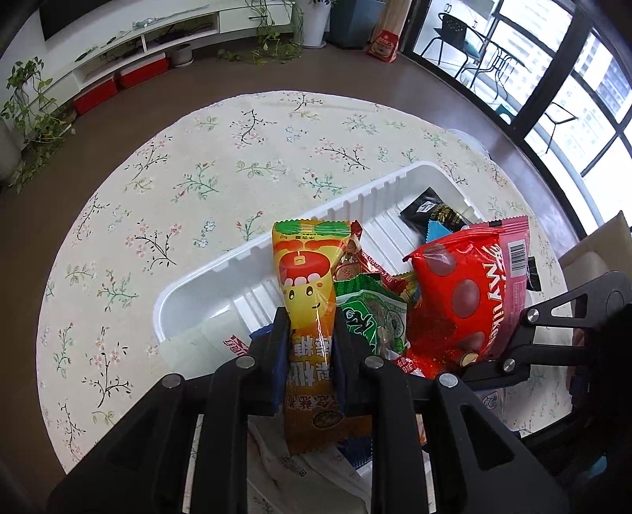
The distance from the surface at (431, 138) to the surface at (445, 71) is 92.1 in.
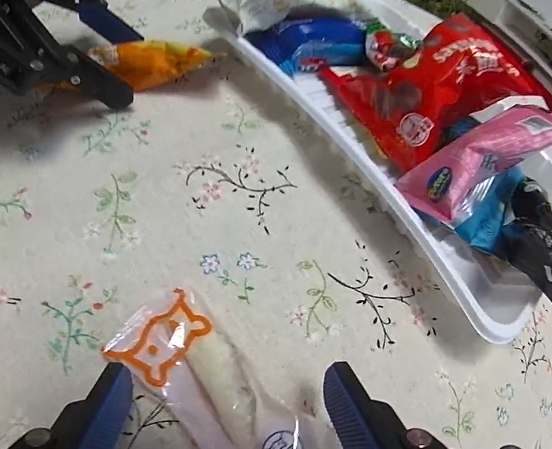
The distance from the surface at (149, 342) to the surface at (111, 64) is 6.5 in.
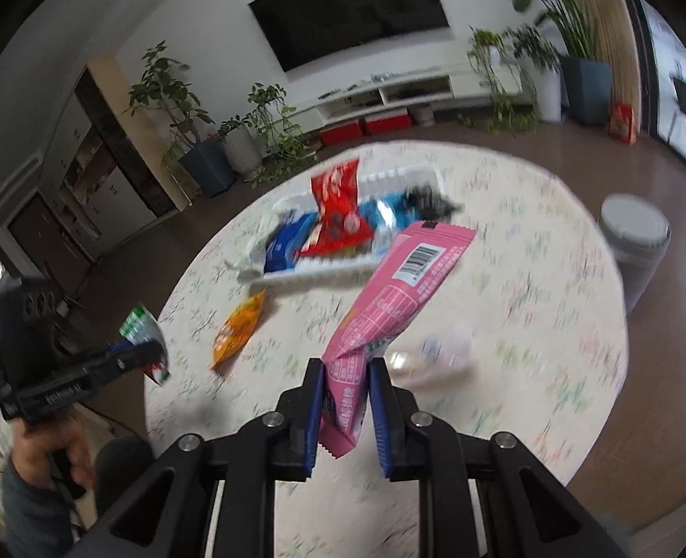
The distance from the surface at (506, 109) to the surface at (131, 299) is 122.9 in.
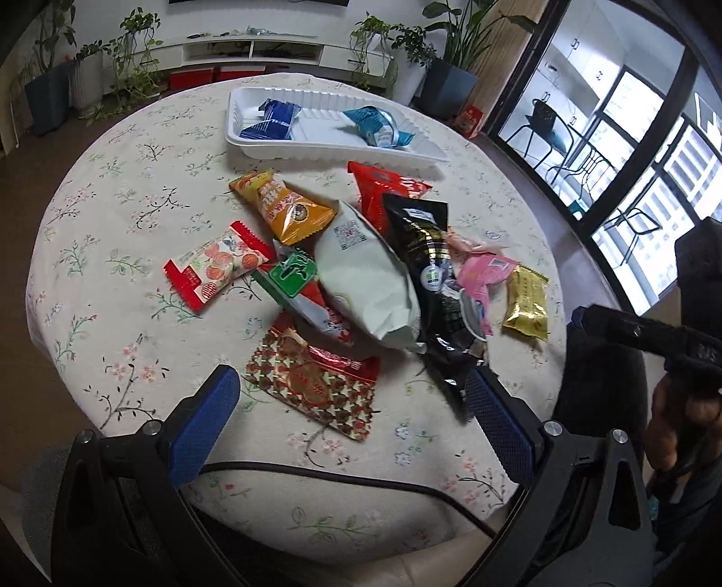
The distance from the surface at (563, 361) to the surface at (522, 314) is 3.1 in.
